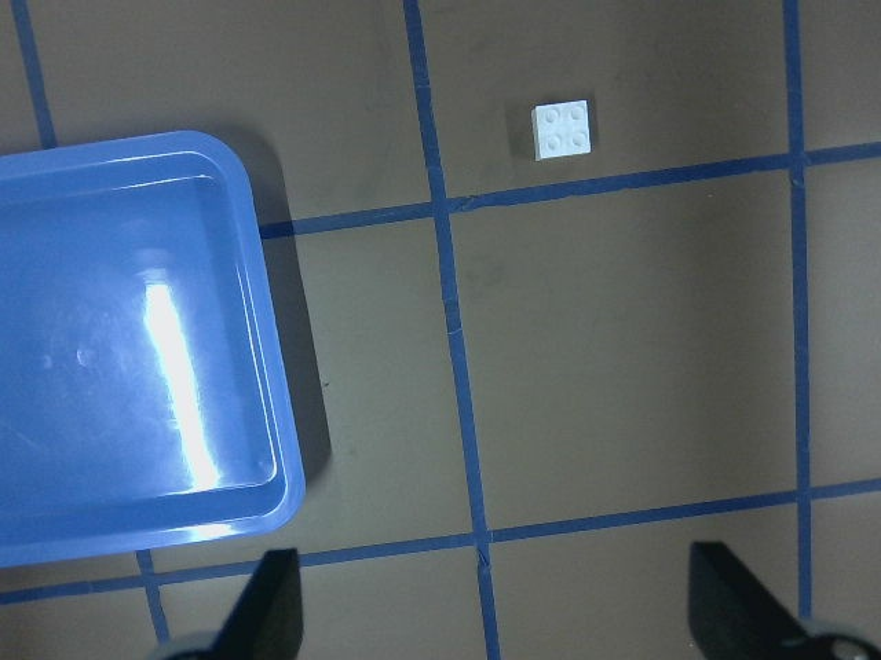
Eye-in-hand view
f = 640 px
How deep is the white block at <560, 129> relative to the fingertips, in the gripper's pointing direction?
25.3 centimetres
In order to align with the white block at <560, 129>, should the arm translate left or right?
right
